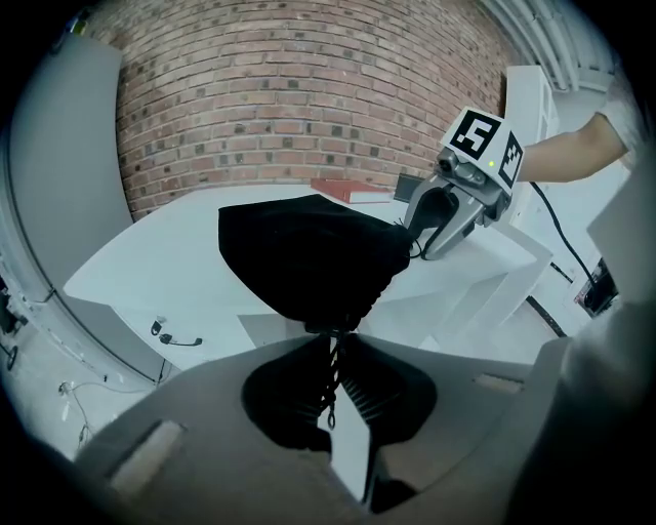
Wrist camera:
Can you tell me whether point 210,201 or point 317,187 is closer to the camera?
Point 210,201
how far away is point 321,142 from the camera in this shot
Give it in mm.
529 millimetres
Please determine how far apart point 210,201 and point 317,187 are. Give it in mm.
347 millimetres
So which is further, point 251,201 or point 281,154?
Point 281,154
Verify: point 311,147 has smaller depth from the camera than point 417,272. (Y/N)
N
